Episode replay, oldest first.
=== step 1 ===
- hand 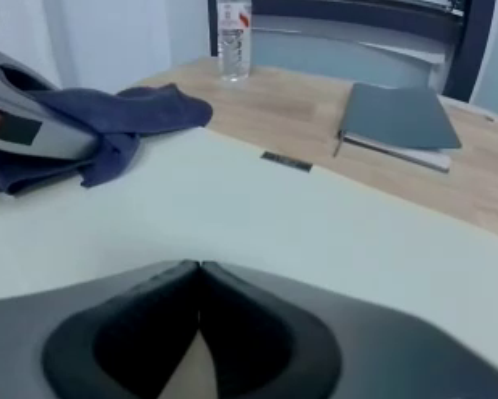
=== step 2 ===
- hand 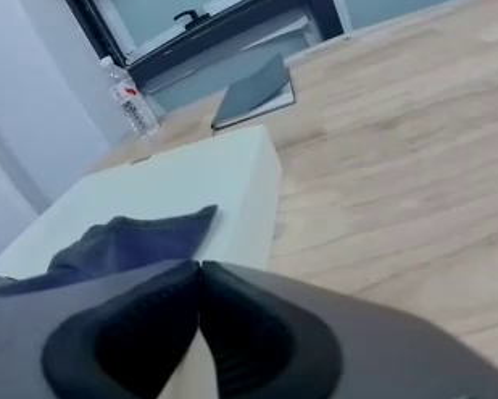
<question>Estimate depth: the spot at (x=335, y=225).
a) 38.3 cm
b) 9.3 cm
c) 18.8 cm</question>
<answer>c)</answer>
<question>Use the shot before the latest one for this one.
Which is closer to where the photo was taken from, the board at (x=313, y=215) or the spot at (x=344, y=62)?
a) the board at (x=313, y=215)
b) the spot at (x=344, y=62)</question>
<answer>a)</answer>
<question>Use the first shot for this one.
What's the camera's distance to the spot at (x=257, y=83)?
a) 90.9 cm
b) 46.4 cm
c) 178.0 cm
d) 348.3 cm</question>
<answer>b)</answer>
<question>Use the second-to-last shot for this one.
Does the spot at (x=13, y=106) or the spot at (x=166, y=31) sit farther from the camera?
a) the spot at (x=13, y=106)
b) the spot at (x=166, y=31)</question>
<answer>b)</answer>
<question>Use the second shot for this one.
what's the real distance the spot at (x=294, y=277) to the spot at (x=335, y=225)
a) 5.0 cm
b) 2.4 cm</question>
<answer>a)</answer>
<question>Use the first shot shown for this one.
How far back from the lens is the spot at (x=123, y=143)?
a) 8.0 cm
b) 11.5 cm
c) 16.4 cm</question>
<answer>c)</answer>
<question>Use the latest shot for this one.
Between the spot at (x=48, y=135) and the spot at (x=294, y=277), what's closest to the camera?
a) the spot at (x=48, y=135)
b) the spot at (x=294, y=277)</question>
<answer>b)</answer>
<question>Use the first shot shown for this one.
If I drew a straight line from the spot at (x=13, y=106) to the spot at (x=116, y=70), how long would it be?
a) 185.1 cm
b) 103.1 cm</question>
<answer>b)</answer>
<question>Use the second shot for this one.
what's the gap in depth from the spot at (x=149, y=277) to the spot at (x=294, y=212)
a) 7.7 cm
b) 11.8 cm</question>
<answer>b)</answer>
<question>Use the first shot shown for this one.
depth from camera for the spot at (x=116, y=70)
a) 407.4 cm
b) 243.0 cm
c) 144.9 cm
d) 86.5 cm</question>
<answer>d)</answer>
